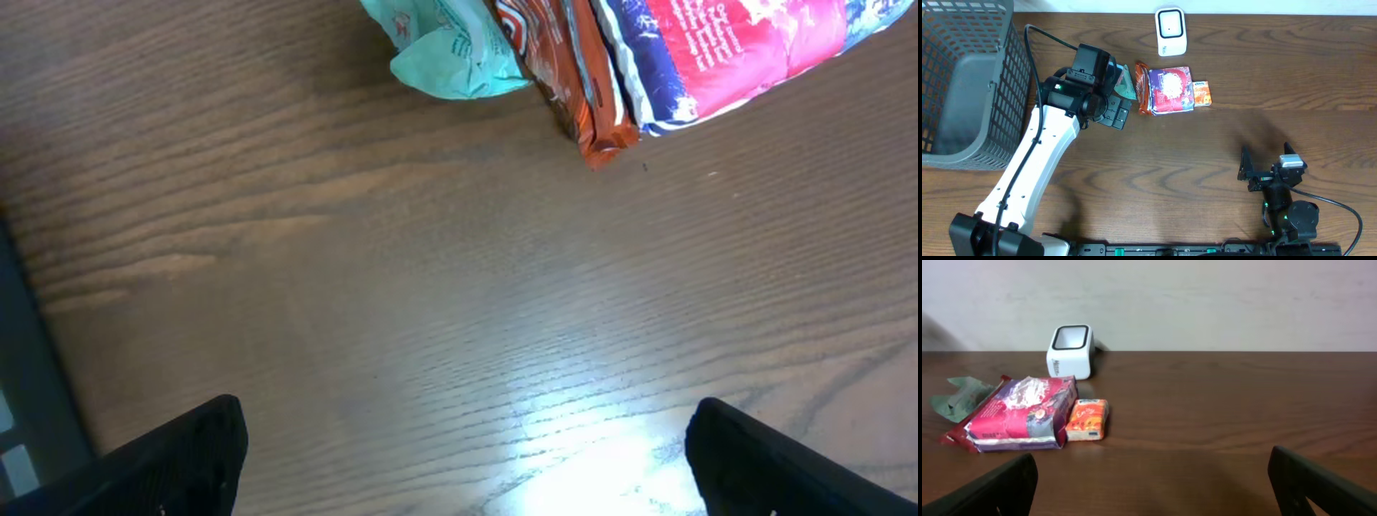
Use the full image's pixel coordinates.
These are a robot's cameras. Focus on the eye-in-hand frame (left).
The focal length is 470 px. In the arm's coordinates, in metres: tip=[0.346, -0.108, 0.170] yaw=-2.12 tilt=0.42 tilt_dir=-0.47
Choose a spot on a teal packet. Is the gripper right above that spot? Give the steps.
Teal packet: pixel (444, 42)
Going straight down, the gripper lands at: (471, 307)
Offset right in the image ≈ -0.014 m
Offset up in the image ≈ 0.130 m
Image right, in the arm's axes = (cos(yaw), sin(yaw)) = (cos(-2.12), sin(-2.12)) = (-0.522, -0.853)
Image up, in the arm's axes = (-sin(yaw), cos(yaw)) = (0.853, -0.522)
Move = offset right × image right + offset up × image up = -0.014 × (-0.522, -0.853) + 0.130 × (0.853, -0.522) = (0.118, -0.056) m
Goal = tip + move = (0.346, -0.108) + (0.118, -0.056) = (0.464, -0.164) m
Distance to move = √(0.118² + (-0.056)²) = 0.131 m
Lined up (within 0.02 m)? 0.131 ≥ 0.02, so no
